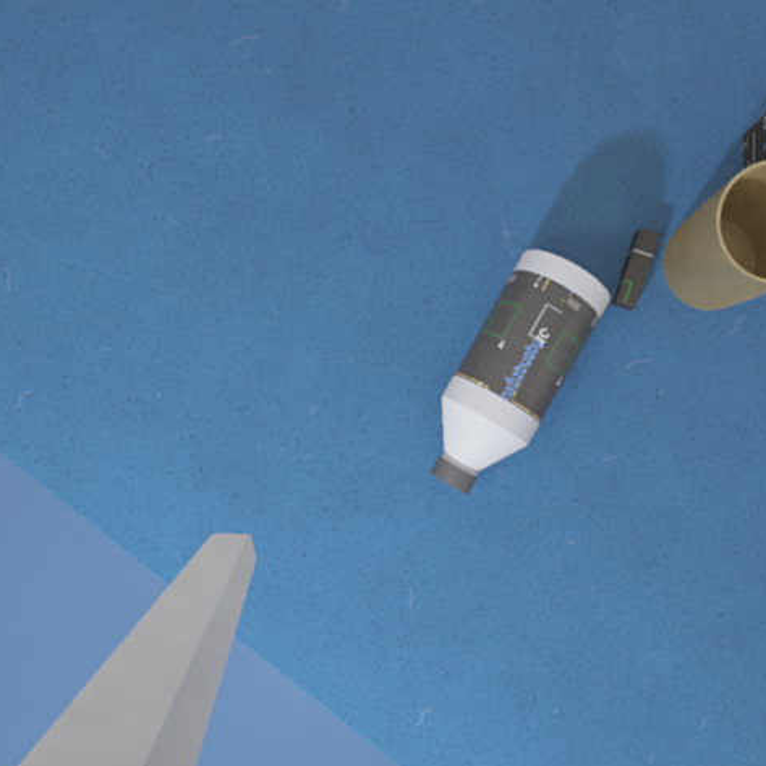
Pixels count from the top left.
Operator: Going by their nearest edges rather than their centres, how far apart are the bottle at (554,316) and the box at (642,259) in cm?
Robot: ~1.5 cm.
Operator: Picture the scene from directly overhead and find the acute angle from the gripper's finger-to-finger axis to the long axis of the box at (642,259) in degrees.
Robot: ~72 deg.
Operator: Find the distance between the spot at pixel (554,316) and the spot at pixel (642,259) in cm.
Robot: ~10.0 cm.
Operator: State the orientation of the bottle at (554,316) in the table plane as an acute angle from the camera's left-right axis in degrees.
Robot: ~60 deg.
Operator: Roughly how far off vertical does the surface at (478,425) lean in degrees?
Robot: ~57 deg.
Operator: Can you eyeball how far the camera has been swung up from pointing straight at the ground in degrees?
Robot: ~6 deg.
